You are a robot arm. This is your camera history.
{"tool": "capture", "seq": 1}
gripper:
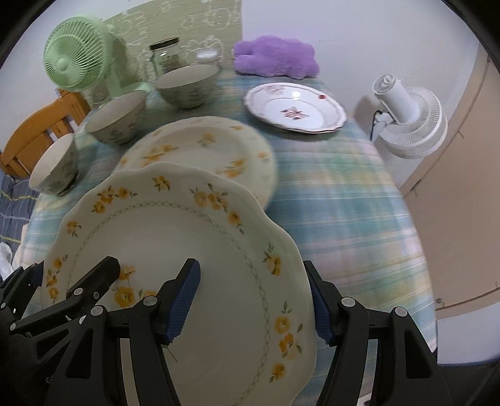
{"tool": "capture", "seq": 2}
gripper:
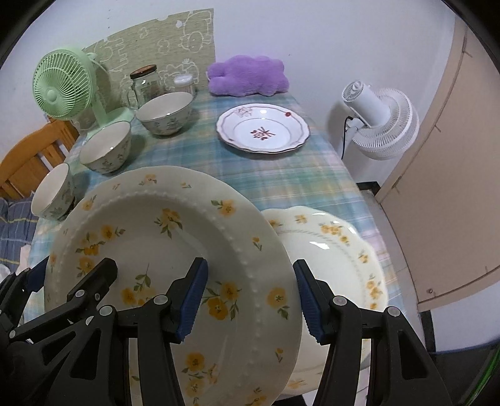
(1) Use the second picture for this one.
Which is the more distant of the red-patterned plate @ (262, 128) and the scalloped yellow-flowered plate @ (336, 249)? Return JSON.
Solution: {"value": "red-patterned plate"}
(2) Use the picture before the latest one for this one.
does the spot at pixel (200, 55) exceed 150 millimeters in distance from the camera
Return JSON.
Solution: {"value": true}
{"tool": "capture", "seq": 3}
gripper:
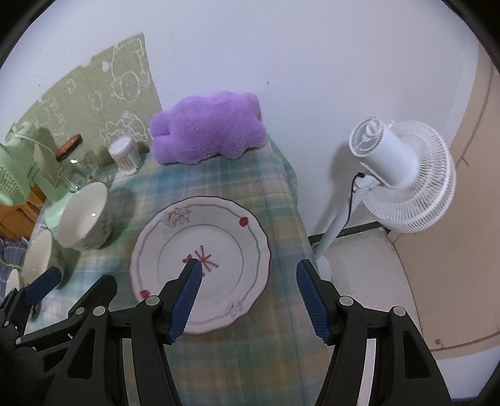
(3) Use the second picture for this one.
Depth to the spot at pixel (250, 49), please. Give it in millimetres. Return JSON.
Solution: {"value_mm": 414}
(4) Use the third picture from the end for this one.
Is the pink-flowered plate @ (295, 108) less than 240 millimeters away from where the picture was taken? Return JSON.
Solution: {"value": false}
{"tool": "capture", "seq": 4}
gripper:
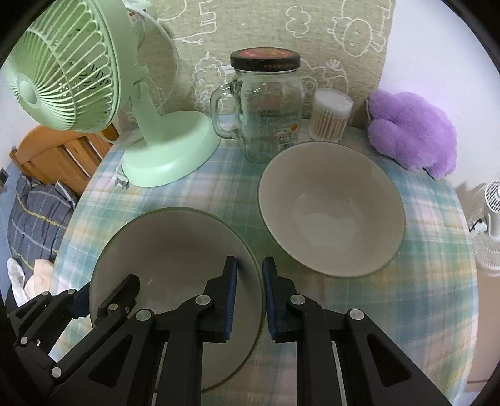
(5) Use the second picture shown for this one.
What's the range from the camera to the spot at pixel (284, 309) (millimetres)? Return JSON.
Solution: {"value_mm": 92}
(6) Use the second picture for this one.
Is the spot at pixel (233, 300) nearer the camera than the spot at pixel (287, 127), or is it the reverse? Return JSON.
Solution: {"value": "spot at pixel (233, 300)"}
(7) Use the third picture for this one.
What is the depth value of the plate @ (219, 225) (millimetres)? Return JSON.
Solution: {"value_mm": 257}
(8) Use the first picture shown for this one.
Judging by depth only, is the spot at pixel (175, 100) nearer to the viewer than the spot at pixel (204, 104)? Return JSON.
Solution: {"value": true}
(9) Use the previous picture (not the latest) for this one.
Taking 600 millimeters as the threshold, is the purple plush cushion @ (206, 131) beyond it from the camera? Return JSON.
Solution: {"value": false}
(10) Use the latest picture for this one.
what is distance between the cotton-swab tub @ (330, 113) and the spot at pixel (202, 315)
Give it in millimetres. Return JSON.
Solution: {"value_mm": 259}
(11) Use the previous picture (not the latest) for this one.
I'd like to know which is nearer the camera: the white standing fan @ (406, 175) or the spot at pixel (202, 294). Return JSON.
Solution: {"value": "spot at pixel (202, 294)"}
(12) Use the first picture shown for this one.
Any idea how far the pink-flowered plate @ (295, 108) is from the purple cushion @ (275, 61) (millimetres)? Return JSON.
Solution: {"value_mm": 189}
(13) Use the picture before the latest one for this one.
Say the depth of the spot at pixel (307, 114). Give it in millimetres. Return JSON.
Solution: {"value_mm": 401}
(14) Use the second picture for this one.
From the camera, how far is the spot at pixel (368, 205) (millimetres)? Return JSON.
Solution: {"value_mm": 1153}
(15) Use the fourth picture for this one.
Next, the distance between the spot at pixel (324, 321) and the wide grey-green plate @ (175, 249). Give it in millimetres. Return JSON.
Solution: {"value_mm": 124}
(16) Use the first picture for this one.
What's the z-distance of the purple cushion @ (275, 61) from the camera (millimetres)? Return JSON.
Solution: {"value_mm": 363}
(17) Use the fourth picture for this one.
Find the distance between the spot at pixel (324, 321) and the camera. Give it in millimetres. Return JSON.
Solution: {"value_mm": 62}
